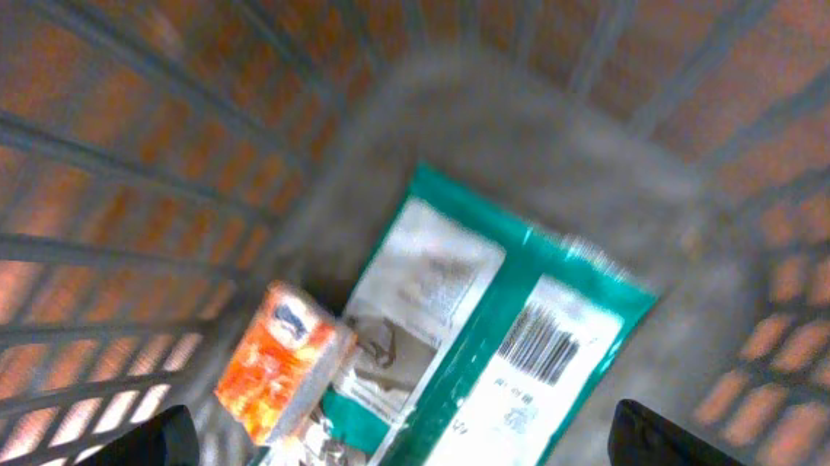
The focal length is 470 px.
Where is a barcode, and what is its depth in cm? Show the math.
Position in the image: (539, 347)
Opposite edges: (513, 326), (567, 363)
Size in pixels = sqrt((567 - 513)^2 + (363 - 326)^2) = 65 px
Actual size: about 3.3 cm
Distance = focal length * actual size / size in pixels = 470 * 3.3 / 65 = 23.9 cm
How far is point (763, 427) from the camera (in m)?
0.18
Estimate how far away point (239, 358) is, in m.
0.26
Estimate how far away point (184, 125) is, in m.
0.18
